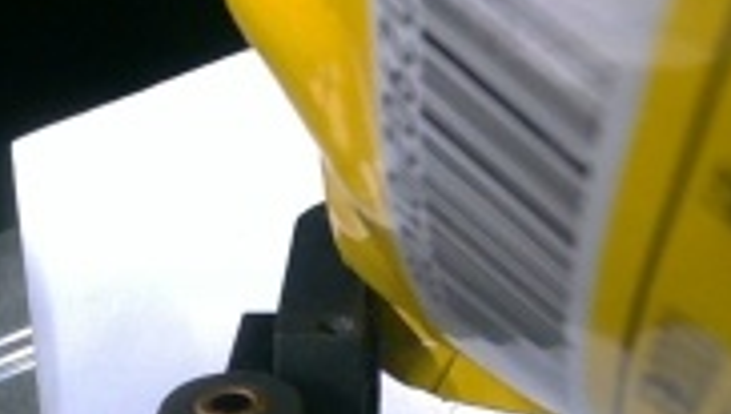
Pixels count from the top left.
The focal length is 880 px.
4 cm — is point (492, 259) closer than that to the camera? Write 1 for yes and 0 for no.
0
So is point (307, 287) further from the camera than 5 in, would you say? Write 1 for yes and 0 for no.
0
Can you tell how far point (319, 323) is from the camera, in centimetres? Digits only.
8.5
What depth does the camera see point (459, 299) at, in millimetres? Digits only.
73
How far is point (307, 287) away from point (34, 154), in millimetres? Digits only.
314
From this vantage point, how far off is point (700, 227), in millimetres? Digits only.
50
